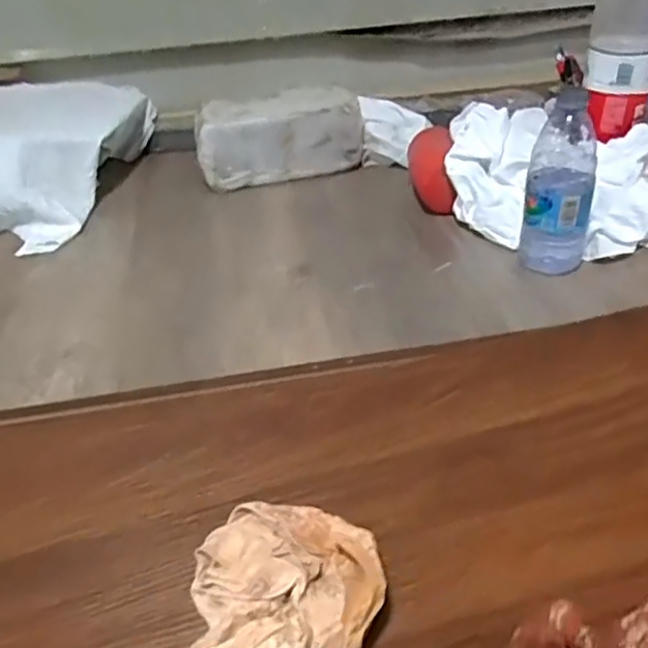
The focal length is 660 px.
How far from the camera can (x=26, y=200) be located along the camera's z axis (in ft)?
2.74

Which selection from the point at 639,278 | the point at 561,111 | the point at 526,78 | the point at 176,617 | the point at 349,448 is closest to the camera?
the point at 176,617

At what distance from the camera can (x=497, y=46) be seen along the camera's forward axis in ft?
3.91

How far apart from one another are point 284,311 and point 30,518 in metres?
0.33

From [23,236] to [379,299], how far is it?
491mm

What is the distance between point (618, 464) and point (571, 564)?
9.0 centimetres

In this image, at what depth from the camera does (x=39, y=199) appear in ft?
2.75

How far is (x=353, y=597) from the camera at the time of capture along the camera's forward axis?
353 mm

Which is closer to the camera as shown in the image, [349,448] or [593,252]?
[349,448]

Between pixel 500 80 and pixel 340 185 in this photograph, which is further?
pixel 500 80

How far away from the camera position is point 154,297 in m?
0.74

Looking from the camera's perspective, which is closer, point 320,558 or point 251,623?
point 251,623

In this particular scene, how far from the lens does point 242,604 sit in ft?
1.15

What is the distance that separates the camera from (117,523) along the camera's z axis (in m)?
0.43

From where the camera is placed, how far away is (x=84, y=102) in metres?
0.92

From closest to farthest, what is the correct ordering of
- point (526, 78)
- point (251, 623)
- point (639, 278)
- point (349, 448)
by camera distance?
point (251, 623) < point (349, 448) < point (639, 278) < point (526, 78)

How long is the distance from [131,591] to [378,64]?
1.03 meters

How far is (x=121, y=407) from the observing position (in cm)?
52.7

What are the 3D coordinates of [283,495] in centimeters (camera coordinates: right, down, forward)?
(-2.8, 11.6, 44.7)

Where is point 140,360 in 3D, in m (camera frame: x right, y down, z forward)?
(-0.180, 0.036, 0.648)

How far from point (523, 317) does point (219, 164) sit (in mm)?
474

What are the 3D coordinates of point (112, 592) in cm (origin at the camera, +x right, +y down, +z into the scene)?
(-12.9, 16.3, 40.2)

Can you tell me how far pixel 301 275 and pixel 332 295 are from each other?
55mm
